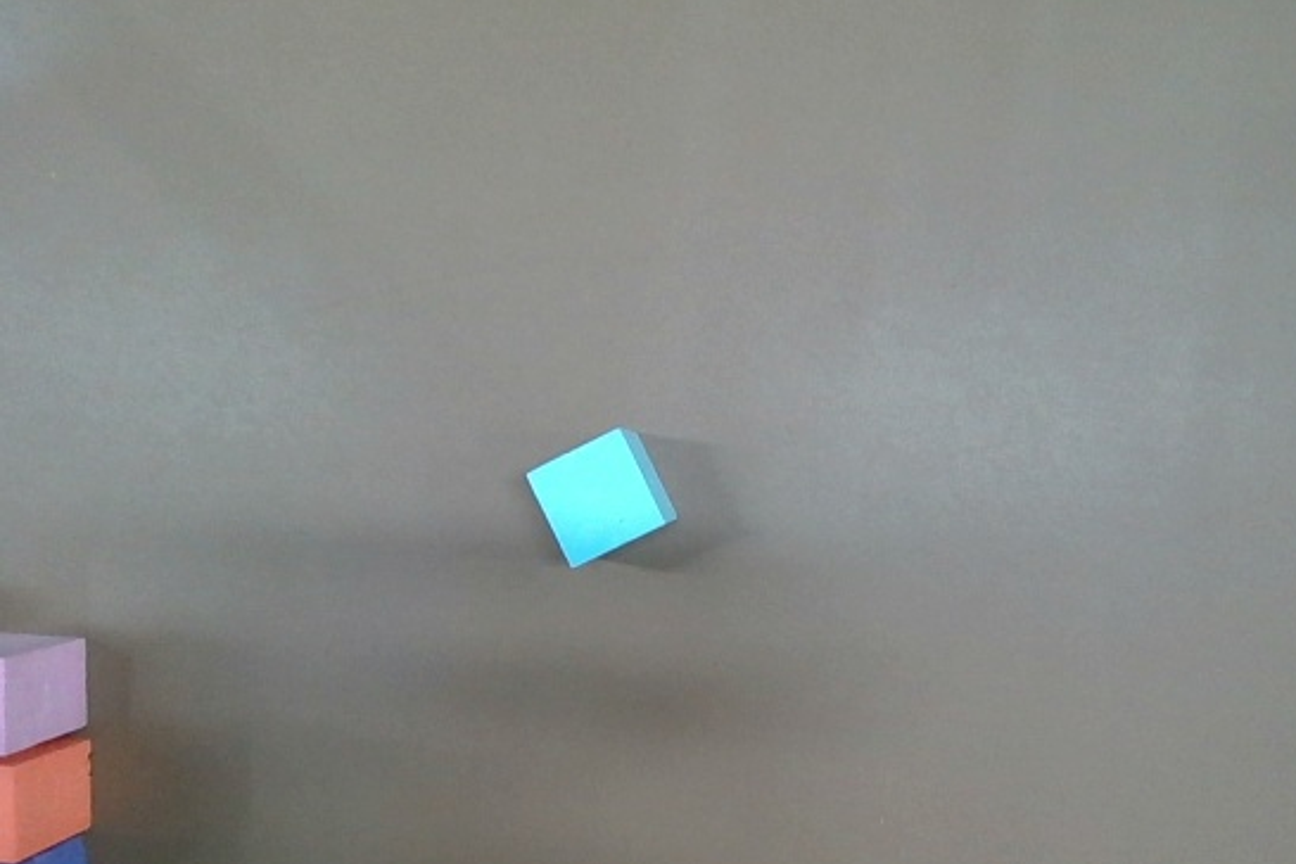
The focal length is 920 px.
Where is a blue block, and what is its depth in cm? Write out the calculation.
Position in the image: (599, 492)
Opposite edges: (550, 521), (654, 469)
Span in the image = √((654 − 550)² + (521 − 469)²) = 116 px
True span ≈ 6.4 cm
Distance = focal length × true span / span in the image = 920 × 6.4 / 116 = 50.8 cm
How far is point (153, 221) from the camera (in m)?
0.57
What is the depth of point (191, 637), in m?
0.59
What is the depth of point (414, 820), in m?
0.60
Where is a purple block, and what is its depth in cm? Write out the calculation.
Position in the image: (43, 706)
Opposite edges: (43, 637), (43, 741)
Span in the image = 741 − 637 = 104 px
True span ≈ 6.5 cm
Distance = focal length × true span / span in the image = 920 × 6.5 / 104 = 57.5 cm
